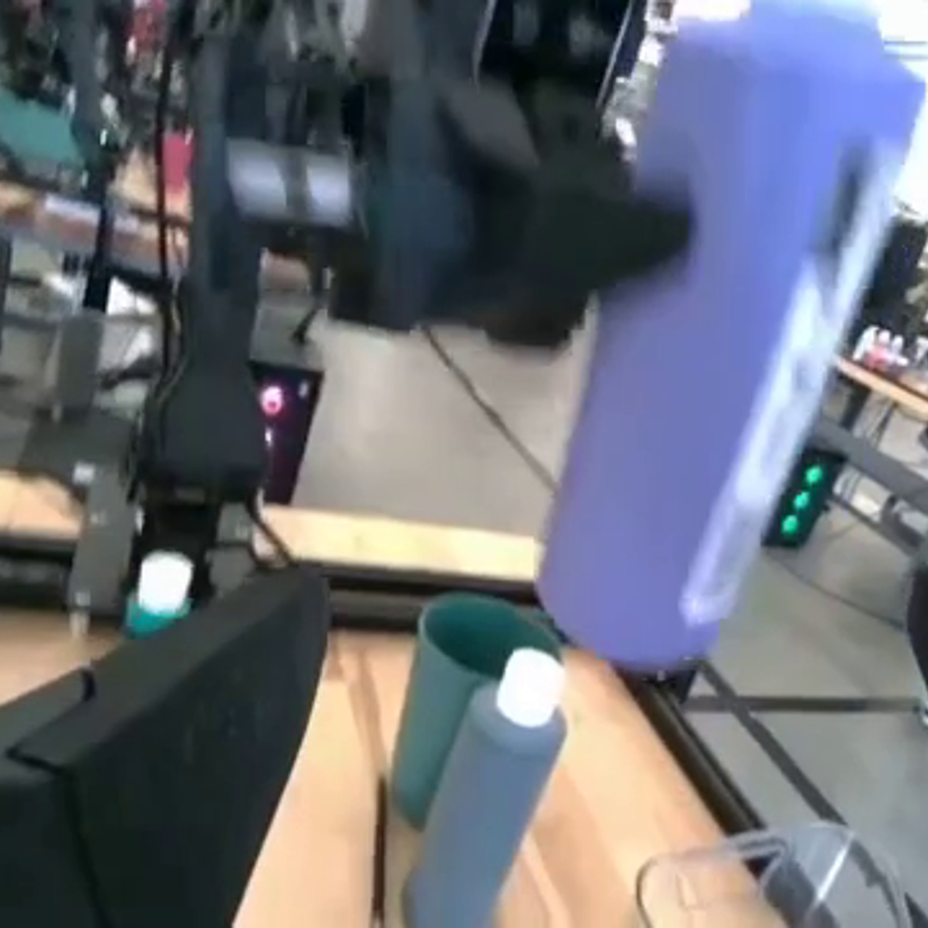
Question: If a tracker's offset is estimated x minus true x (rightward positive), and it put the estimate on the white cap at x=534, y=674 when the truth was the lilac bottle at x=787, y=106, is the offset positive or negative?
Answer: negative

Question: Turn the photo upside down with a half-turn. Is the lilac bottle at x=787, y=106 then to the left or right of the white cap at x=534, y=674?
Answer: left

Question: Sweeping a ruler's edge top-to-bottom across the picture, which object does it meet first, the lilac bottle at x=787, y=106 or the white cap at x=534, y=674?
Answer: the lilac bottle

